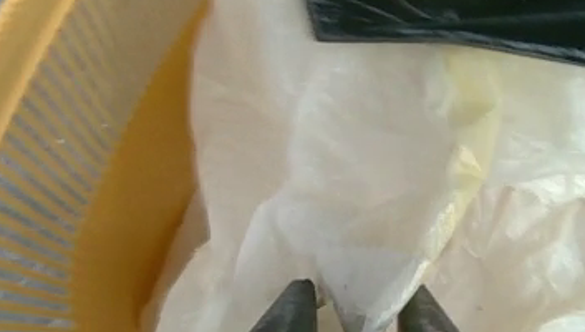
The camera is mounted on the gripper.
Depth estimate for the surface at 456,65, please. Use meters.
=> approx. 0.139m
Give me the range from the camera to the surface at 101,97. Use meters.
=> approx. 0.235m
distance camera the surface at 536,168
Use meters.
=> approx. 0.179m
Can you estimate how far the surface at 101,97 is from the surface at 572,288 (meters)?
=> approx. 0.154m
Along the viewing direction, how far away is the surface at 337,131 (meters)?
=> approx. 0.152m
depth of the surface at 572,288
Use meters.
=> approx. 0.180m
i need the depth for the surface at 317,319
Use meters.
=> approx. 0.116m
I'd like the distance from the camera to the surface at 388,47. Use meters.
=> approx. 0.143m
